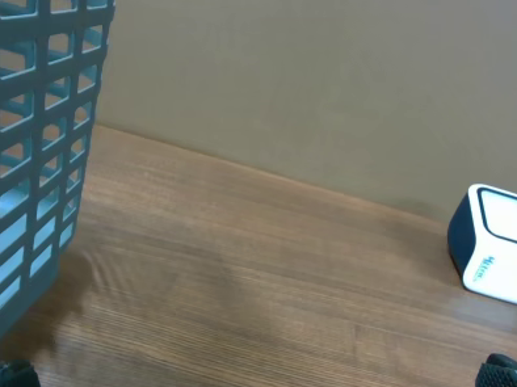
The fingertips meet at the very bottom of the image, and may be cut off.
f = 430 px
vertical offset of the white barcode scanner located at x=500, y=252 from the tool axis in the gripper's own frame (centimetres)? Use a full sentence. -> For the arm to point straight at the white barcode scanner located at x=500, y=252, its up/down shift in gripper coordinates is 15.0 cm down.
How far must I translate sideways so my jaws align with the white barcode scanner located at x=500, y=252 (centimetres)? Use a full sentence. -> The off-center distance of the white barcode scanner located at x=500, y=252 from the gripper centerline is 25.6 cm right.
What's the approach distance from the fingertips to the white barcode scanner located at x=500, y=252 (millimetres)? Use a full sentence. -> Only counting the approach direction, the white barcode scanner located at x=500, y=252 is forward of the fingertip plane by 328 mm.
